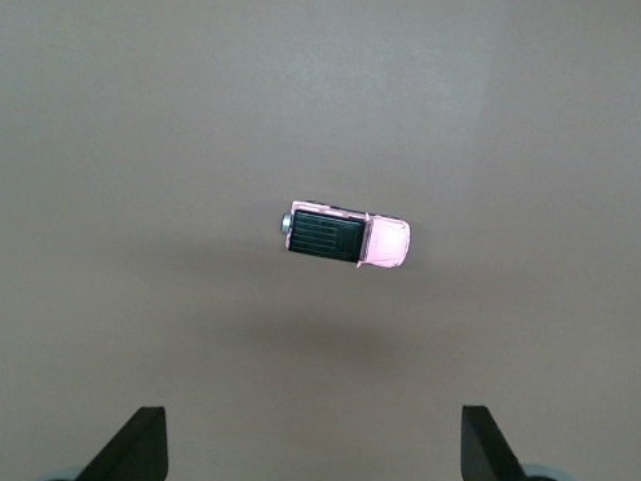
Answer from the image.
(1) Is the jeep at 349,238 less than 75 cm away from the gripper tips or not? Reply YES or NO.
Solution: YES
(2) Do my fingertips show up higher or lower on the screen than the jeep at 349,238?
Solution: lower
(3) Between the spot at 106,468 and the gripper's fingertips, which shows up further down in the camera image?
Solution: the spot at 106,468
